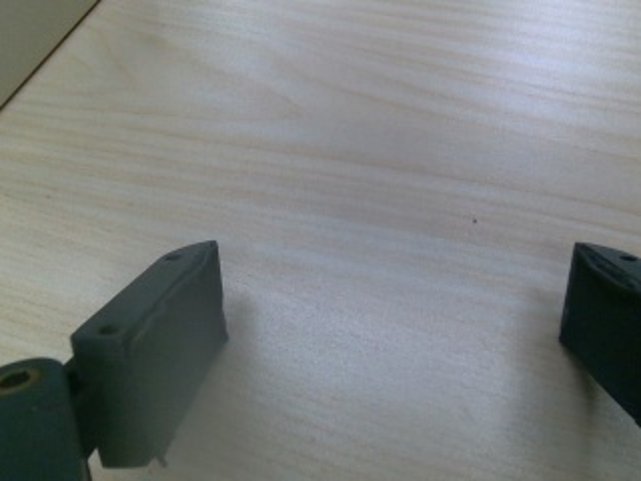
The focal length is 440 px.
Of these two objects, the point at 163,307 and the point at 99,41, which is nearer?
the point at 163,307

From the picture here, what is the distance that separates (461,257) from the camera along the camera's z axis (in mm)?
131

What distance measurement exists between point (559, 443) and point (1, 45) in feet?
0.769

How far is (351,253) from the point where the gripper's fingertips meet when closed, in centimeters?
2.6

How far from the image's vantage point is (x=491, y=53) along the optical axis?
0.168m

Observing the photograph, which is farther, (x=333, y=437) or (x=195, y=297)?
(x=333, y=437)

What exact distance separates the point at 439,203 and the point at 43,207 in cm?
13.5

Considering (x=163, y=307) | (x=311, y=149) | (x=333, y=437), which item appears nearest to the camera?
(x=163, y=307)

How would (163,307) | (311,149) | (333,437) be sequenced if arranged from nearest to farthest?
(163,307)
(333,437)
(311,149)

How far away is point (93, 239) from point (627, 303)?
15.2 centimetres

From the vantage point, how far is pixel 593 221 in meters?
0.131

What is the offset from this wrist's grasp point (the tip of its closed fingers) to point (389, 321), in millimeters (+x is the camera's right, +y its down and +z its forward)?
(2, 17, 14)

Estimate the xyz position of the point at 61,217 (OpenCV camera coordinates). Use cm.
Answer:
(-8.8, -0.8, 15.5)

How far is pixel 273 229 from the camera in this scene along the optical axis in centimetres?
14.2

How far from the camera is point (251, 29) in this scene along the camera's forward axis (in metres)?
0.187

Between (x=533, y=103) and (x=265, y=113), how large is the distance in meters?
0.100

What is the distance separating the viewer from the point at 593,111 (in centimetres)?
15.0

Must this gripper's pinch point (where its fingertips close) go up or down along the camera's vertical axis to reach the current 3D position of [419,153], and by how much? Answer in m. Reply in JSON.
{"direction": "up", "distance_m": 0.037}

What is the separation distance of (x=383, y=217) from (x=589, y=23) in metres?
0.127

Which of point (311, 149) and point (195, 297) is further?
point (311, 149)

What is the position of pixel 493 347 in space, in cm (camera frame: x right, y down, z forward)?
(4.9, 3.0, 11.9)

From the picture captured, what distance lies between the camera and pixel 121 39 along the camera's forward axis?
0.192 m

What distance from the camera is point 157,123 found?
0.168 metres

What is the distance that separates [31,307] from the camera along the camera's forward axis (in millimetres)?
143

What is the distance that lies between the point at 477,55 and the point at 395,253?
0.093 m

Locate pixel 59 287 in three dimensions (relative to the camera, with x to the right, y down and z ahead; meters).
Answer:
(-0.082, 0.015, 0.144)

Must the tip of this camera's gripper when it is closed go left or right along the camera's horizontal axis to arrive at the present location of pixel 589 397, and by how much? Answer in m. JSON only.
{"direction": "right", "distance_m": 0.044}
